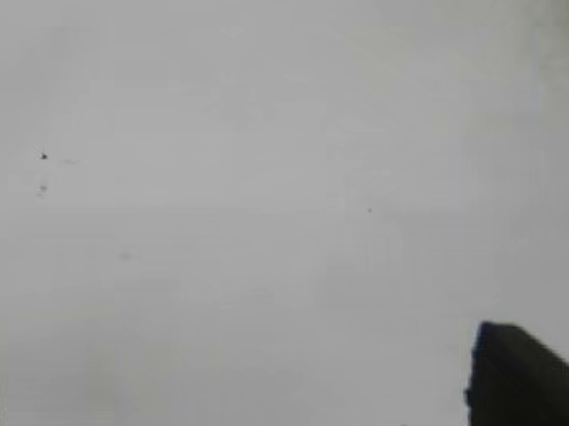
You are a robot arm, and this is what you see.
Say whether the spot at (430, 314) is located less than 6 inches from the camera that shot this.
no
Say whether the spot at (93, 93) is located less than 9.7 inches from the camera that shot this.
no
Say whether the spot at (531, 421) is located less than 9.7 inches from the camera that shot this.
yes
